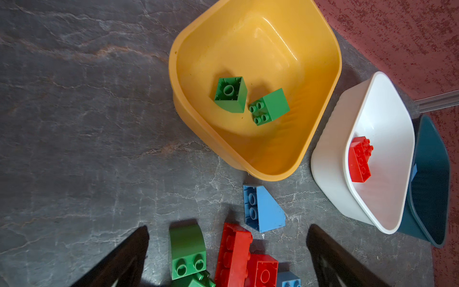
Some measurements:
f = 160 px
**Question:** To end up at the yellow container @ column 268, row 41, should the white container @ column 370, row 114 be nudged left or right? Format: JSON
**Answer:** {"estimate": "left"}

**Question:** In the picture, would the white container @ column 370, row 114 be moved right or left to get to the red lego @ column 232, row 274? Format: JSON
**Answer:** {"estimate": "left"}

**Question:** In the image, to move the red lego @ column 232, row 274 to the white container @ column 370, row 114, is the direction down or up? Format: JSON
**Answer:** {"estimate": "up"}

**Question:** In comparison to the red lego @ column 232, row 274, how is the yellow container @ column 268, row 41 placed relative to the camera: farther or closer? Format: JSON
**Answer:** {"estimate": "farther"}

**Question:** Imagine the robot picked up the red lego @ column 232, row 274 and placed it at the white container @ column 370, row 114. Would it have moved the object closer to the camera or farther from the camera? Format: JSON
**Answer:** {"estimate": "farther"}

